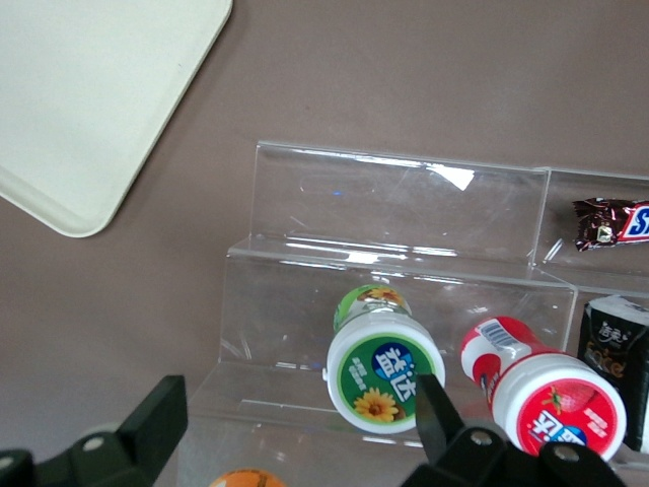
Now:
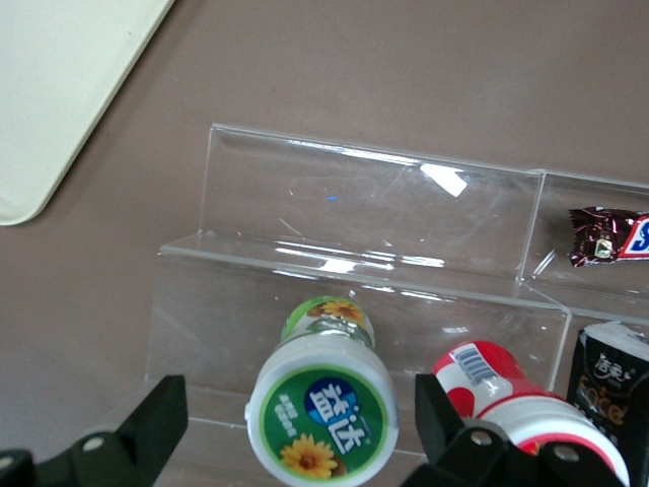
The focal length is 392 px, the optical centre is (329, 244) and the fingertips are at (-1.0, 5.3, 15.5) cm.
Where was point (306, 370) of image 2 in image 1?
[371, 338]
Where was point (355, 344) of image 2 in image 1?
[405, 317]
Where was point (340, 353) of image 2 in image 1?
[395, 324]
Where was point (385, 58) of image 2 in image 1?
[404, 75]
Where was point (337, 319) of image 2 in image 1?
[383, 301]
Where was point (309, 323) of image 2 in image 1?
[362, 305]
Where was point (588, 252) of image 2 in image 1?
[591, 237]
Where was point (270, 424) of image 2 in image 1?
[345, 381]
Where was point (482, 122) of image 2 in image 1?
[492, 127]
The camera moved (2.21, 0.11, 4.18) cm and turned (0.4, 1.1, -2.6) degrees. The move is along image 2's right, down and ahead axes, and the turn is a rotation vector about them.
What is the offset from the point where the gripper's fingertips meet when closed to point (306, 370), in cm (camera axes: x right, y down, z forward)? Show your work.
Match in image 1: (371, 338)
Lens distortion: small
With the camera's turn undone = (371, 338) rotated by (-0.4, -1.1, 2.6) degrees = (359, 342)
Parallax in x = 359 - 306 = 53 px
Pixels from centre = 359 - 329 = 30 px
Depth = (focal length * move right - pixels from centre * move ahead) / parallax = (392 * 2.21 - 30 * 4.18) / 53 = (866.32 - 125.4) / 53 = 740.92 / 53 = 14.0 cm
Right of the camera = (x - centre x) * depth / focal length = (306 - 329) * 14.0 / 392 = -0.8 cm
Down from the camera = (y - centre y) * depth / focal length = (370 - 244) * 14.0 / 392 = 4.5 cm
From the fingertips = (right, down, depth) - fingertips = (-0.8, 4.5, 14.0) - (-1.0, 5.3, 15.5) = (0.2, -0.8, -1.5) cm
Between the fingers? yes
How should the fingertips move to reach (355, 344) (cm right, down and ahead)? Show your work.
Match in image 1: (405, 317)
Lens distortion: small
With the camera's turn undone = (405, 317) rotated by (-0.4, -1.1, 2.6) degrees = (394, 323)
Parallax in x = 394 - 355 = 39 px
Pixels from centre = 394 - 329 = 65 px
Depth = (focal length * move right - pixels from centre * move ahead) / parallax = (392 * 2.21 - 65 * 4.18) / 39 = (866.32 - 271.7) / 39 = 594.62 / 39 = 15.2 cm
Right of the camera = (x - centre x) * depth / focal length = (355 - 329) * 15.2 / 392 = 1.0 cm
Down from the camera = (y - centre y) * depth / focal length = (344 - 244) * 15.2 / 392 = 3.9 cm
From the fingertips = (right, down, depth) - fingertips = (1.0, 3.9, 15.2) - (-1.0, 5.3, 15.5) = (2.0, -1.4, -0.3) cm
Between the fingers? maybe
